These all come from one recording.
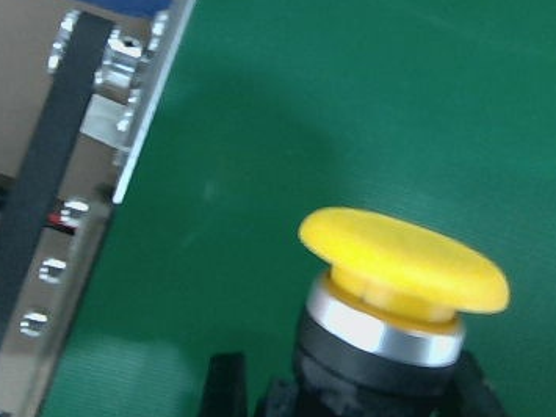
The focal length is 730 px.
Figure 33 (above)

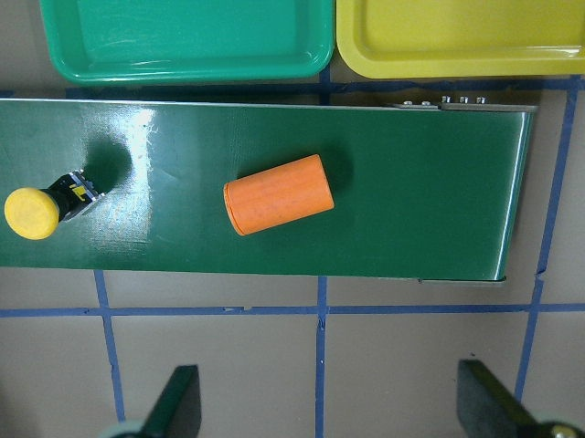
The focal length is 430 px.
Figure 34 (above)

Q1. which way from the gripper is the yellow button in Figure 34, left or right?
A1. Left.

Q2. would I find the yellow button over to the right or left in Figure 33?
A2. Right.

